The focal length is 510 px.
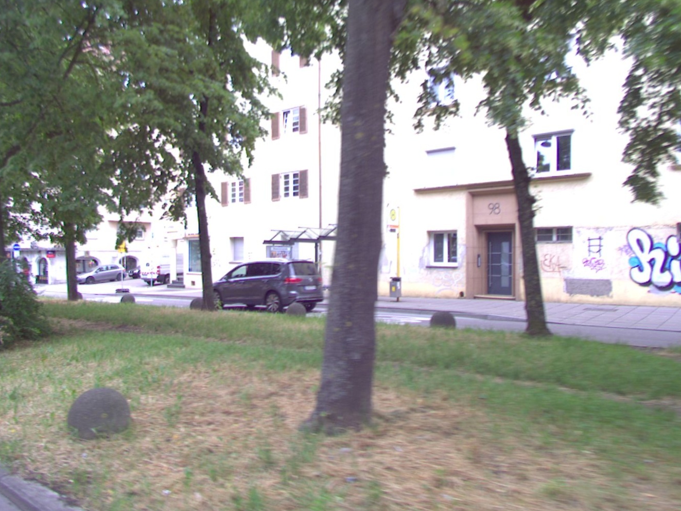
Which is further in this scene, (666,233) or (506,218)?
(506,218)

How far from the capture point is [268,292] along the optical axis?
15630 mm

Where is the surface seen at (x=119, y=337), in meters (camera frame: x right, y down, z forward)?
(-3.60, 1.29, 8.15)

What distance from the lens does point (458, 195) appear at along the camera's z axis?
19.4 meters

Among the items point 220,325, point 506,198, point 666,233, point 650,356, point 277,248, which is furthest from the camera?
point 277,248

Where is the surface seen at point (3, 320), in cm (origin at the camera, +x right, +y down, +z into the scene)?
(-543, 102, 797)

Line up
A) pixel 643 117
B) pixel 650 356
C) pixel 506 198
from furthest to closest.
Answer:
pixel 506 198
pixel 643 117
pixel 650 356

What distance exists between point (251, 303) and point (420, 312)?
17.1 ft

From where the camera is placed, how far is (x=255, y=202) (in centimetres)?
2620

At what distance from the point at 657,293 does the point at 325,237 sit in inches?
499

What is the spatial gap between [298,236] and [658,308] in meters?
12.0

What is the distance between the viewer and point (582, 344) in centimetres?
659

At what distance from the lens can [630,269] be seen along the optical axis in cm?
1598

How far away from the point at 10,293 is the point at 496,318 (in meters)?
11.0

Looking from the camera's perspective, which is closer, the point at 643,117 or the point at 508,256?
the point at 643,117

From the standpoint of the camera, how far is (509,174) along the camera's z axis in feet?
59.7

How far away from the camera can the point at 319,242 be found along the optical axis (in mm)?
21354

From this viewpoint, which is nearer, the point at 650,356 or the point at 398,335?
the point at 650,356

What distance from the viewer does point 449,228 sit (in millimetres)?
19568

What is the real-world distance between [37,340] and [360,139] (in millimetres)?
7444

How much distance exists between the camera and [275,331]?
839 cm

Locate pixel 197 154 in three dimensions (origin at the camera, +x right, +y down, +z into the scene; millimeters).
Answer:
(-3518, -2392, 12420)

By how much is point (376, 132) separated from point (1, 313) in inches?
295
